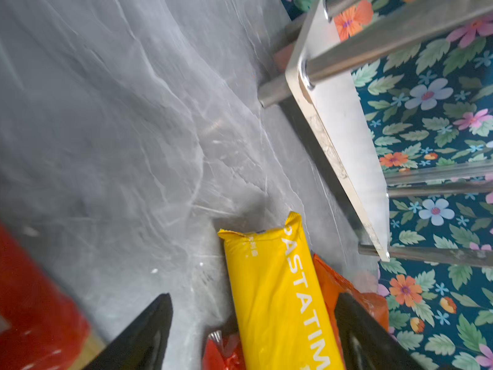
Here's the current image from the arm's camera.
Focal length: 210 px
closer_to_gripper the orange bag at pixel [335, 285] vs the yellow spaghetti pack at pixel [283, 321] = yellow spaghetti pack
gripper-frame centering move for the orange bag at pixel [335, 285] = 11.4 cm to the right; 17.5 cm down
